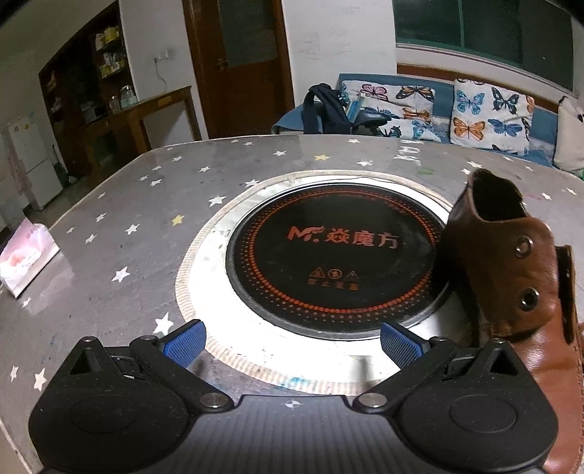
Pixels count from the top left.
Input: For this image, is the camera closer to the round black induction hob at pixel <336, 255> or not, when compared with the brown leather shoe at pixel <511, 277>?
Output: No
Input: From where this photo was taken, how far away is point <308, 73>, in inches? Answer in a sentence.
Output: From the lens, point <308, 73> is about 63.3 inches away.
Input: How far is it from the round black induction hob at pixel <336, 255> over to point <456, 227>, in inches? Answer in a sentence.
Output: The vector from the round black induction hob at pixel <336, 255> to point <456, 227> has a length of 4.3 inches.
